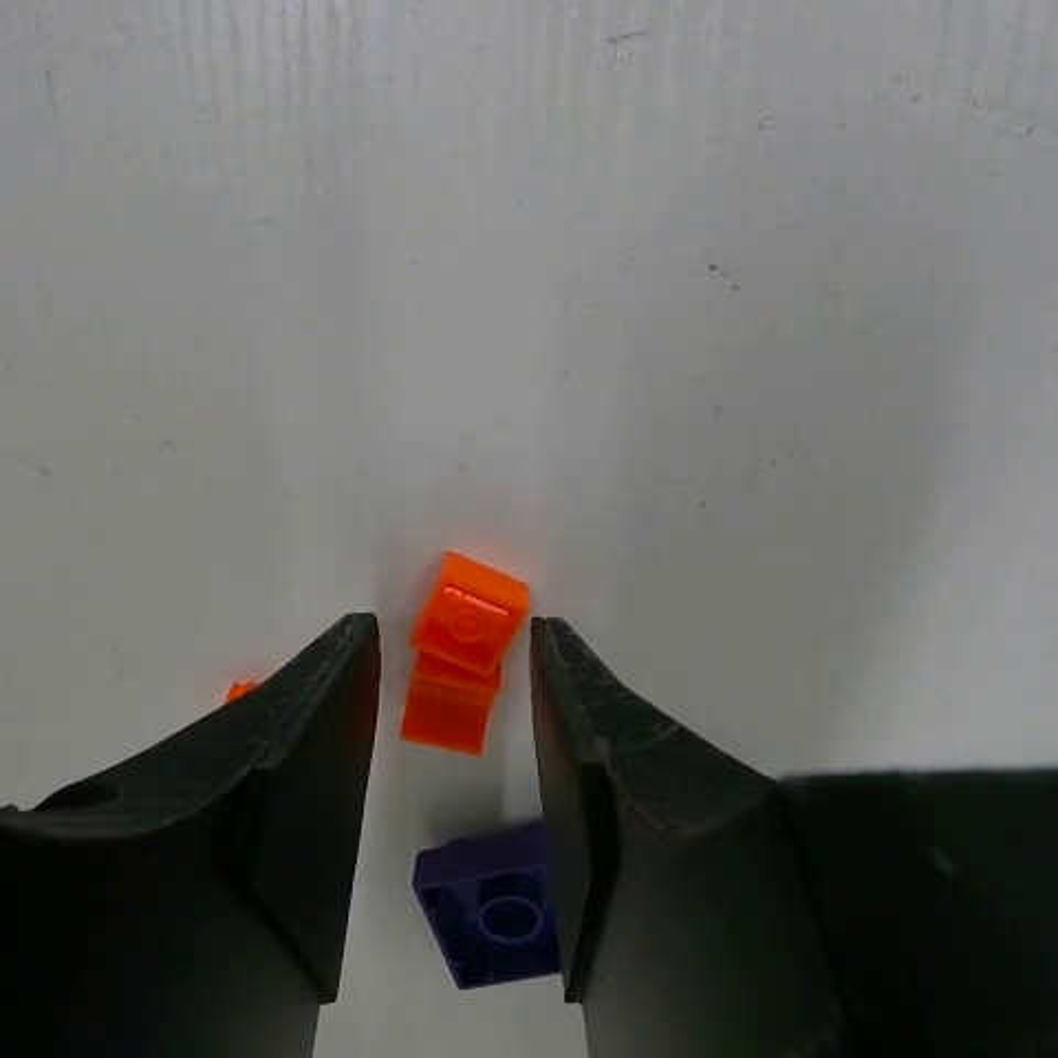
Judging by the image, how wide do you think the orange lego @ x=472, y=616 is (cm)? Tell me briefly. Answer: The orange lego @ x=472, y=616 is roughly 1.6 cm across.
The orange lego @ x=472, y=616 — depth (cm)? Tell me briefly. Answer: The distance from the camera to the orange lego @ x=472, y=616 is 15.1 cm.
